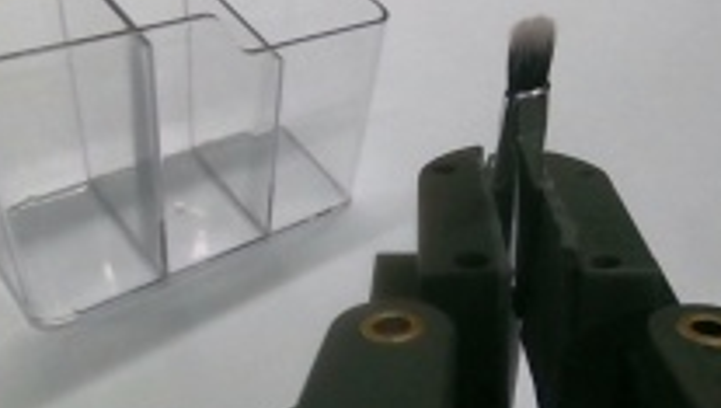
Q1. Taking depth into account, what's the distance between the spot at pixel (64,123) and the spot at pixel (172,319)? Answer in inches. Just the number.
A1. 3.3

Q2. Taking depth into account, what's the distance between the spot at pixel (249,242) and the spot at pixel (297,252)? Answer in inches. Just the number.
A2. 0.7

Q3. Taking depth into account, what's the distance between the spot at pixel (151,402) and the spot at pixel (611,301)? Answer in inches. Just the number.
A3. 7.5

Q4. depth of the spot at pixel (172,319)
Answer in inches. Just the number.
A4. 10.4

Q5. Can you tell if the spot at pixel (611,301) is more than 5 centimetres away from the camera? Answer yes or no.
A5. Yes.

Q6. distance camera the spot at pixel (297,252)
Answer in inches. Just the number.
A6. 11.6

